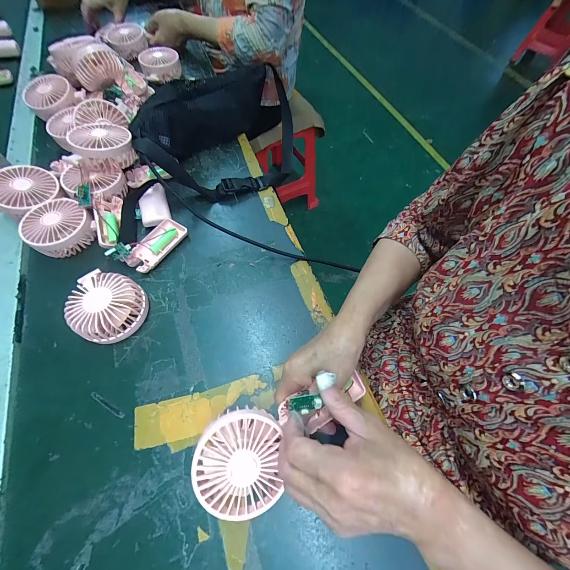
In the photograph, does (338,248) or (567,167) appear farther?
(338,248)

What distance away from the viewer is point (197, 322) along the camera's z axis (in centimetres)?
35.6

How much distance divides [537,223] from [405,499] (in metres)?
0.20

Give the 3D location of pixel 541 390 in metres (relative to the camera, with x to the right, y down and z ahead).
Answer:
(0.174, 0.071, 0.179)

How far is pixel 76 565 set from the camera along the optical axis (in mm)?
246

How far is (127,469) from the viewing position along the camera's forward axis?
0.28 meters

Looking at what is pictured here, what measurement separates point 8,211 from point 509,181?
61.4 cm

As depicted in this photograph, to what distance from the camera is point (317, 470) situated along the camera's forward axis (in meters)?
0.18

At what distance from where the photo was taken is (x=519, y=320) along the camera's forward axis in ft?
0.63

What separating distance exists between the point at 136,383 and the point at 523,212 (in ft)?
1.35

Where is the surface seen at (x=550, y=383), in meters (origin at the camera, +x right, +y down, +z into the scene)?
(0.176, 0.065, 0.175)

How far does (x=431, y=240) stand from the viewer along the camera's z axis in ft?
1.04

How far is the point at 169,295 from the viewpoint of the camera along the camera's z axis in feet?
1.23

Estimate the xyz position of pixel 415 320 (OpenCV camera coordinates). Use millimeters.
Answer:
(136, 37, 276)

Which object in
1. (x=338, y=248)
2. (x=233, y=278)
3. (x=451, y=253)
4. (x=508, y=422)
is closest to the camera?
(x=508, y=422)

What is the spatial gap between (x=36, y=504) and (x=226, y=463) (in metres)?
0.21

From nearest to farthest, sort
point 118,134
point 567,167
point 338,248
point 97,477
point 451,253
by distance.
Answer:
point 567,167
point 451,253
point 97,477
point 118,134
point 338,248

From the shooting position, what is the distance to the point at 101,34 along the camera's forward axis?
72.9cm

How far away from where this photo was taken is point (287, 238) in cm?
42.3

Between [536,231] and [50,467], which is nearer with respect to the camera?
[536,231]

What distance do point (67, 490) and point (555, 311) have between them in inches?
18.01

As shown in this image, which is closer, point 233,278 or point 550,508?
point 550,508

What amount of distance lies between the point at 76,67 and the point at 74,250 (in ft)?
1.30
